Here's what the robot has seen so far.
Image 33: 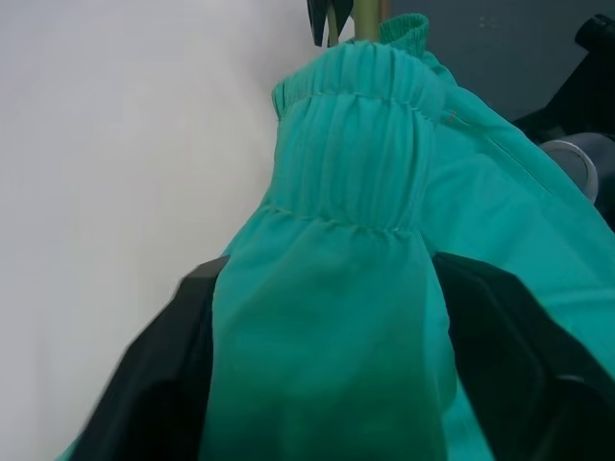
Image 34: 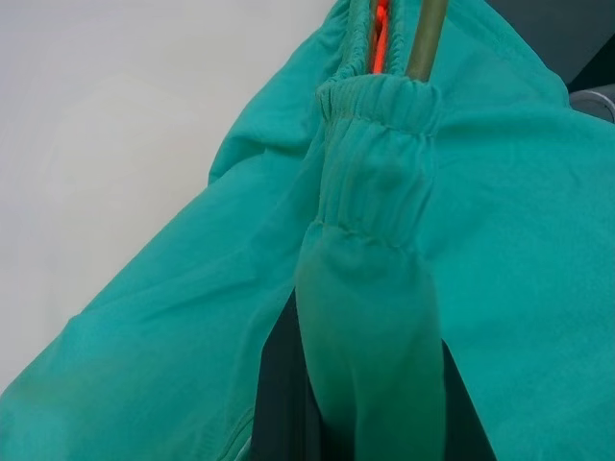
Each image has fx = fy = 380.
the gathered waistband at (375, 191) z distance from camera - 0.063 m
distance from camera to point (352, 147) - 0.065 m
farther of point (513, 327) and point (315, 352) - point (513, 327)
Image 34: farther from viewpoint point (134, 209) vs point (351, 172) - point (134, 209)
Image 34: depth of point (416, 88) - 0.065 m
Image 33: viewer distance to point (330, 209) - 0.075 m
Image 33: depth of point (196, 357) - 0.060 m
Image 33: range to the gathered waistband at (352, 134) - 0.075 m
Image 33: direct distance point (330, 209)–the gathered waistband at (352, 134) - 0.016 m
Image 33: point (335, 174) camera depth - 0.075 m
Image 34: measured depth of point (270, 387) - 0.060 m
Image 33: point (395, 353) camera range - 0.066 m
